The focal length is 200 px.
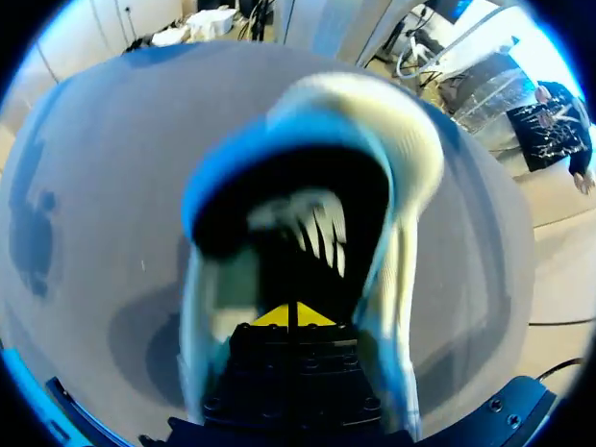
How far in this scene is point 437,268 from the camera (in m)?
0.17

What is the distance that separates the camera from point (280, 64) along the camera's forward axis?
18.7 cm

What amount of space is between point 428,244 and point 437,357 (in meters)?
0.13

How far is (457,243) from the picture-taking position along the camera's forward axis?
0.599ft

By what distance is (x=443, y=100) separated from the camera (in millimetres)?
1647

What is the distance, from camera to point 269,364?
6.0 centimetres

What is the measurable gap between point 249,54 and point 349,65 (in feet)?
0.44

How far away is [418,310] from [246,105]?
0.829ft

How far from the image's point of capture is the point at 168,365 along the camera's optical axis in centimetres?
10.4

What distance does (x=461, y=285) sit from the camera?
0.569ft

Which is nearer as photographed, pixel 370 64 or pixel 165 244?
pixel 165 244

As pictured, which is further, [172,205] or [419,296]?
[419,296]

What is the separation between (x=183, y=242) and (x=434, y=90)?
2.83m

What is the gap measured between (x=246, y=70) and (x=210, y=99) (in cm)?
6.0

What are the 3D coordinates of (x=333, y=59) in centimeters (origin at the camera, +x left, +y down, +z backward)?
(-5.0, -22.8, -21.0)

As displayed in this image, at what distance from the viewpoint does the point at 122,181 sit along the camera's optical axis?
125mm

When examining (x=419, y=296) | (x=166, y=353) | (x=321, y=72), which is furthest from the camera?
(x=321, y=72)

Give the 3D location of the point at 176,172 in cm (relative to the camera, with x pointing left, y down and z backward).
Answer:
(9.7, -4.1, -13.8)

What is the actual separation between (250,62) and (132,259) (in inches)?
9.35

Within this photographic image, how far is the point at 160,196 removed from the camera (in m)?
0.13

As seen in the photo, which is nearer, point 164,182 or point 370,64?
point 164,182

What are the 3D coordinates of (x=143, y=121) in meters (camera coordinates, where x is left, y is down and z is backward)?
(0.153, -0.103, -0.140)

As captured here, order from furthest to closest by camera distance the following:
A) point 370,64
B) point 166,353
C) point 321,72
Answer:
point 370,64 > point 321,72 > point 166,353
